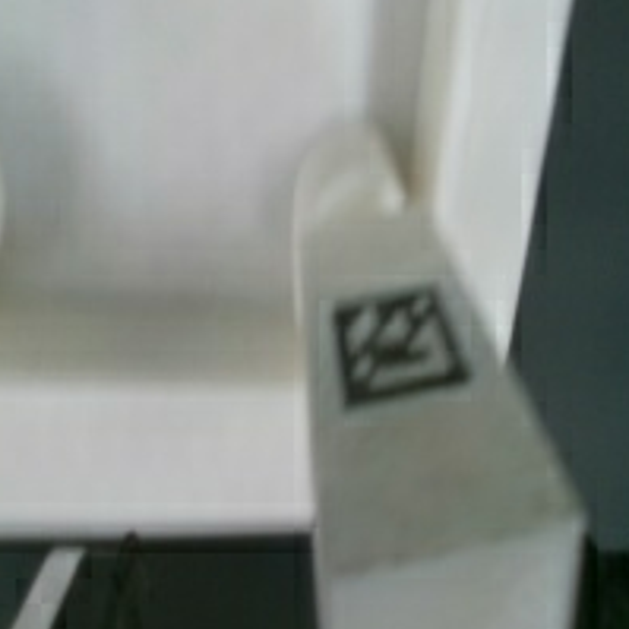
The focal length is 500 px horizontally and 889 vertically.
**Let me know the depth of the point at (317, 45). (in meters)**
0.143 m.

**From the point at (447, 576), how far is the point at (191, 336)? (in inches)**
4.1 in.

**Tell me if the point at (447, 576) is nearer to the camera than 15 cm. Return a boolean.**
True

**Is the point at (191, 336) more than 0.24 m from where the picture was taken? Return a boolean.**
False

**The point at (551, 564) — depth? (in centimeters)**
6.1 cm.

